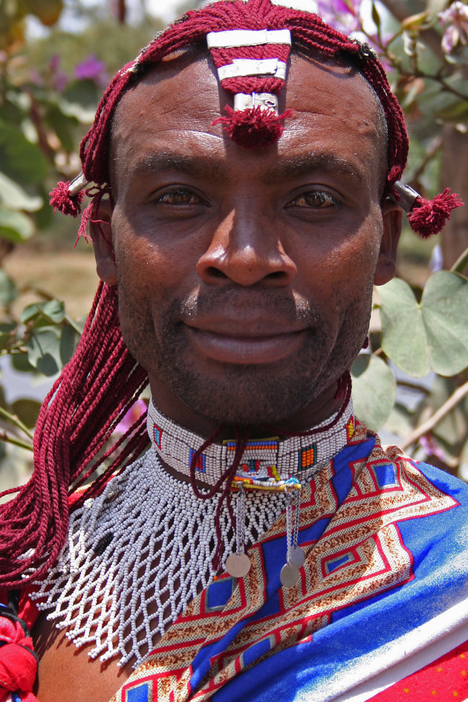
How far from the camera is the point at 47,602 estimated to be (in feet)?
4.99

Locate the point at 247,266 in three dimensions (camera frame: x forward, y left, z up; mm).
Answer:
(1242, -23, 147)

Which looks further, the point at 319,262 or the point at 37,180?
the point at 37,180

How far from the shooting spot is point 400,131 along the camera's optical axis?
61.4 inches

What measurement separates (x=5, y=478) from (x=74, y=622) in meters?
1.09

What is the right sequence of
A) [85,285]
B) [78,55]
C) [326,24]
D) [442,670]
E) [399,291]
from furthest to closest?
[78,55] → [85,285] → [399,291] → [326,24] → [442,670]

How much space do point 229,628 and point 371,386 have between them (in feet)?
3.13

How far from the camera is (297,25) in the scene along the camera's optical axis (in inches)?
56.1

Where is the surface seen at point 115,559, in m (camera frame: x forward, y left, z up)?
(1.52, 0.25, -0.44)

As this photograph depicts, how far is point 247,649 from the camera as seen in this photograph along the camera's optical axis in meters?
1.25

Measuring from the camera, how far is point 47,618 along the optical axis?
147cm

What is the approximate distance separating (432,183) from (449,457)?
90.4 inches

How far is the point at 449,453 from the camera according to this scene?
2516 mm

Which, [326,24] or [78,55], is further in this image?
[78,55]

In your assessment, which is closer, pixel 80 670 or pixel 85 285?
pixel 80 670

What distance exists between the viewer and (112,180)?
1.58m

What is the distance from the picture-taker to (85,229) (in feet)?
5.52

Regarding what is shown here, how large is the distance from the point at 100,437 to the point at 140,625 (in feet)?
1.64

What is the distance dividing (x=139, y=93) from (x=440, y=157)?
2.09 metres

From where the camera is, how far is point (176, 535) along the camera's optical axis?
4.87 feet

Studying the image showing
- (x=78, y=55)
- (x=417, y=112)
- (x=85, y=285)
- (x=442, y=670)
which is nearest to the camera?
(x=442, y=670)

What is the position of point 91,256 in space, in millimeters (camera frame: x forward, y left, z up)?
(15516, 3083, 2045)

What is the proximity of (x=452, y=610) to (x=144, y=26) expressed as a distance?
19.3 m
